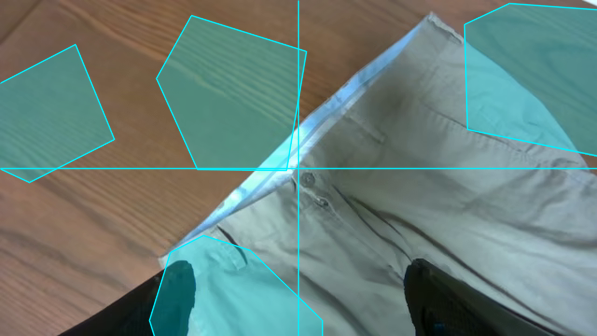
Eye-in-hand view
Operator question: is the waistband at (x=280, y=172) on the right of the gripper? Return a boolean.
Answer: false
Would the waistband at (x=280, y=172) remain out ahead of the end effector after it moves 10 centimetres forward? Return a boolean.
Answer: true
